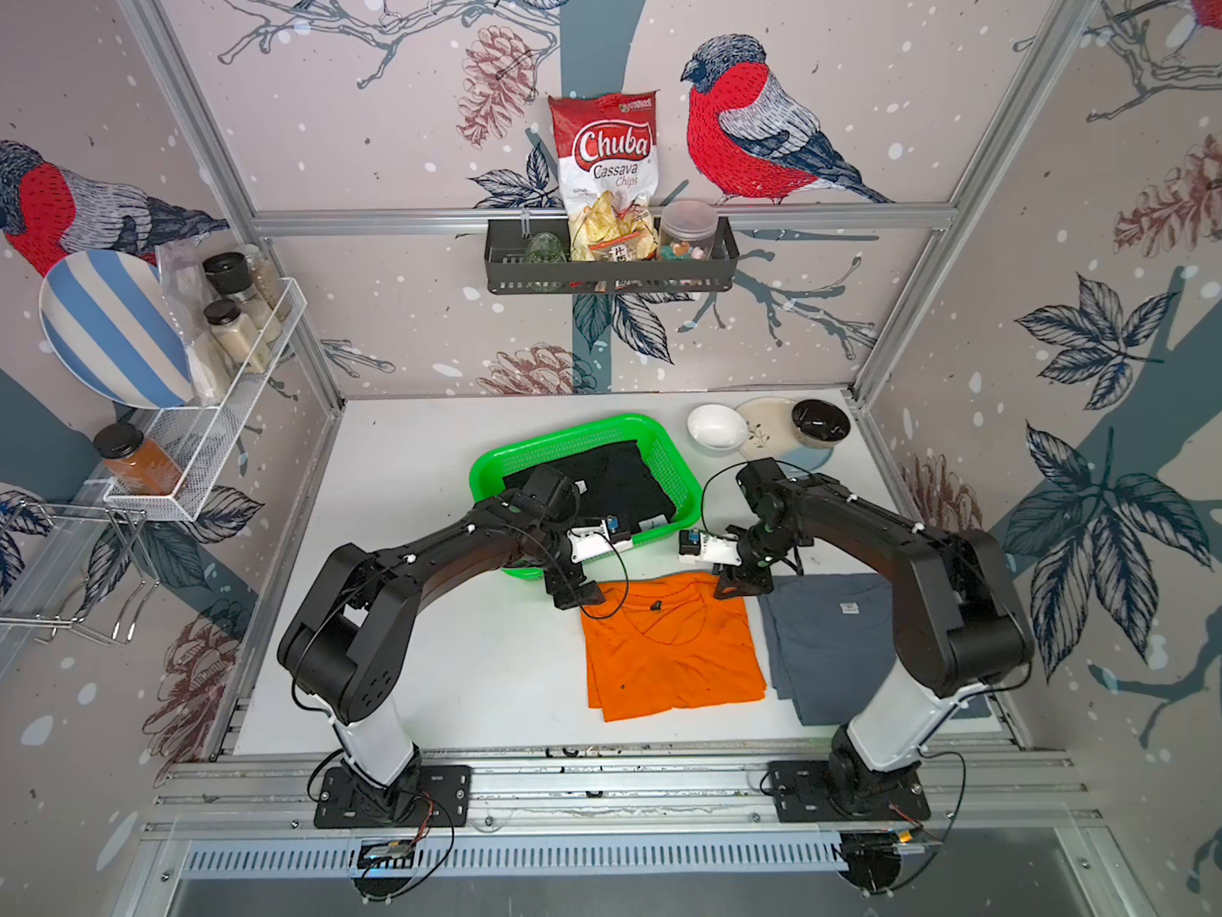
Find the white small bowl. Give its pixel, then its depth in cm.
(717, 426), 113.0 cm
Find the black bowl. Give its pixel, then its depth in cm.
(817, 423), 113.0 cm
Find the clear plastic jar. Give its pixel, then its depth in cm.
(689, 225), 83.9 cm
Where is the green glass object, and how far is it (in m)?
(545, 245), 0.916 m
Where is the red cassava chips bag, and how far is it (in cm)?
(612, 215), 84.0 cm
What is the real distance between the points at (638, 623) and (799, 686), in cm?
25.0
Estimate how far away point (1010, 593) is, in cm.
49.4
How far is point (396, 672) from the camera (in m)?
0.503
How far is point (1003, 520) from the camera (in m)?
0.882
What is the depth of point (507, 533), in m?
0.638
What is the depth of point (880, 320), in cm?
116.1
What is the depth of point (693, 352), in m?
1.229
